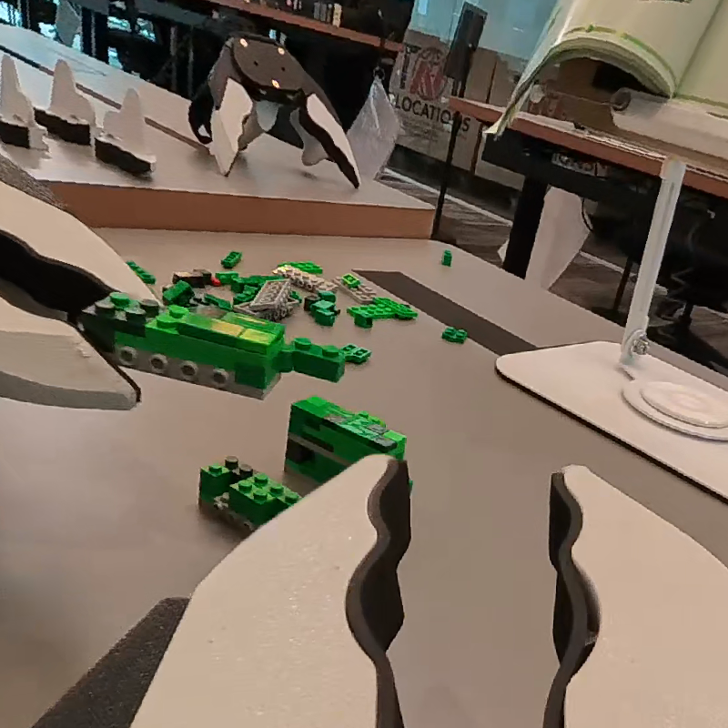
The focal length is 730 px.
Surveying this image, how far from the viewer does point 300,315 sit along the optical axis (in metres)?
0.52

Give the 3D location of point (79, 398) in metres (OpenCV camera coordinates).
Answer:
(-0.071, 0.013, 0.206)

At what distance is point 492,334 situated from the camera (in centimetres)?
56.2

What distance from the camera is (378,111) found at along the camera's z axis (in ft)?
11.36

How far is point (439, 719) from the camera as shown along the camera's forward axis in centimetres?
20.1

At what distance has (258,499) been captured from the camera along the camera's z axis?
272 mm

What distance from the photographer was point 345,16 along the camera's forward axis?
3583 millimetres

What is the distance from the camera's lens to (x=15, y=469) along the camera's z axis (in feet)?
0.98

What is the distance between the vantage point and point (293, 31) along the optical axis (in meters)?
3.37

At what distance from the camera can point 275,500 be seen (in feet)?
0.90

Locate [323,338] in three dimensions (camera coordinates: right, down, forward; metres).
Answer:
(-0.021, -0.007, 0.487)
